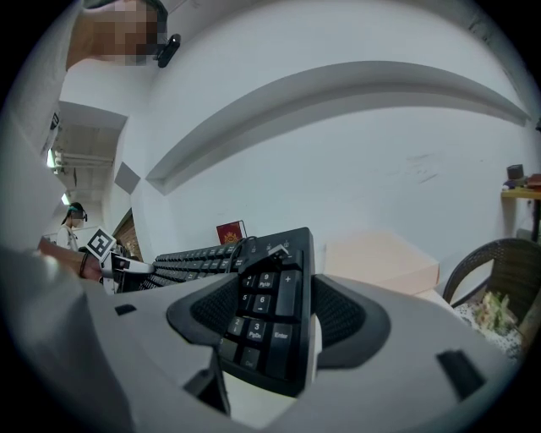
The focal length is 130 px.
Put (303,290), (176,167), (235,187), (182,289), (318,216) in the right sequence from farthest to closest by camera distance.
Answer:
(176,167)
(235,187)
(318,216)
(303,290)
(182,289)

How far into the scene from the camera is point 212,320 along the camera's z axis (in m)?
0.07

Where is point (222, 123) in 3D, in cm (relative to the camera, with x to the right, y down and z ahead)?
(-24.4, -44.1, 52.9)

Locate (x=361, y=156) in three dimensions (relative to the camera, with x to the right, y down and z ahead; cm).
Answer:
(36.4, -23.0, 43.8)

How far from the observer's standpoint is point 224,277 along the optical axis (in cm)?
9.6

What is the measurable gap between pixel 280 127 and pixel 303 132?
0.12m

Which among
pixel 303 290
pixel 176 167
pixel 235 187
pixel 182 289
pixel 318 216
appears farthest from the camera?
pixel 176 167

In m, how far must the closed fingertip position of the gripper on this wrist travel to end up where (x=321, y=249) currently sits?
0.48

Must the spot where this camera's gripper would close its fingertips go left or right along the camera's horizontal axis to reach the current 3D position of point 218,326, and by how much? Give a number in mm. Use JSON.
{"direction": "left", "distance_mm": 33}

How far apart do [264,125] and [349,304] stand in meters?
0.69

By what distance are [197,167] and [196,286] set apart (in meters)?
0.83

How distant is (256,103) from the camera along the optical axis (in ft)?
1.52

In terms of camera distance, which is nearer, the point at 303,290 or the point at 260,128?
the point at 303,290

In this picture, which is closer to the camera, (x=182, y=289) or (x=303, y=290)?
(x=182, y=289)

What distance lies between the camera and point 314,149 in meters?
0.50

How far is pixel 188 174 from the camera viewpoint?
738 millimetres

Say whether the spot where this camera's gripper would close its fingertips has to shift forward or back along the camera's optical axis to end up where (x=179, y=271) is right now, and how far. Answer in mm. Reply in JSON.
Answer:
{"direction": "forward", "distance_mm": 46}

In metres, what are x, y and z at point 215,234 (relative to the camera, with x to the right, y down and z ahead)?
(-0.330, 0.127, 0.705)

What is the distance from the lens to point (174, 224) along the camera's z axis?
84.3 centimetres

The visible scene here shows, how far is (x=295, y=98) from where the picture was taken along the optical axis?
0.47m

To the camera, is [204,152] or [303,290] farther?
[204,152]

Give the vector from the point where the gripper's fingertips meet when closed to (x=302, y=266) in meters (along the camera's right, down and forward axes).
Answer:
(0.033, -0.005, 0.001)

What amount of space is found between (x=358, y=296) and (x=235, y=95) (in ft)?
2.22

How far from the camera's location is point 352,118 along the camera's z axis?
42.5 cm

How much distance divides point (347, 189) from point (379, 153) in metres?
0.21

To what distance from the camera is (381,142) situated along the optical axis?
399 mm

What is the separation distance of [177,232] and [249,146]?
0.81 meters
